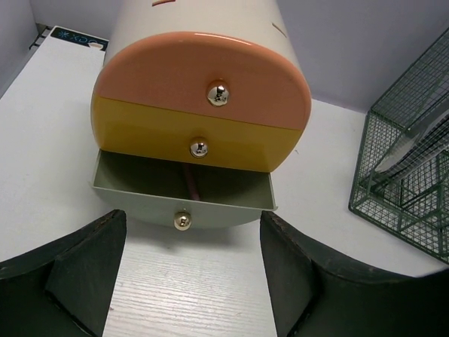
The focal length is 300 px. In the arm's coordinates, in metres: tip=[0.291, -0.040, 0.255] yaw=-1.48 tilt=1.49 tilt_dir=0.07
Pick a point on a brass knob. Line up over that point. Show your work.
Brass knob: at (181, 218)
Going straight down, the gripper lands at: (143, 313)
Offset right in the picture ≈ 0.028 m
Offset up in the picture ≈ 0.096 m
Picture right, in the arm's axes = (cos(yaw), sin(yaw)) = (cos(-1.48), sin(-1.48)) = (0.091, -0.996)
Picture up, in the arm's axes = (-sin(yaw), cos(yaw)) = (0.996, 0.091)
Move = offset right * picture right + offset up * picture up = 0.028 * (0.091, -0.996) + 0.096 * (0.996, 0.091) = (0.098, -0.019) m
Target = tip + move = (0.291, -0.040) + (0.098, -0.019) = (0.389, -0.059) m
Distance to move = sqrt(0.098^2 + (-0.019)^2) = 0.100 m
Already lined up (within 0.02 m)? 0.100 >= 0.02, so no
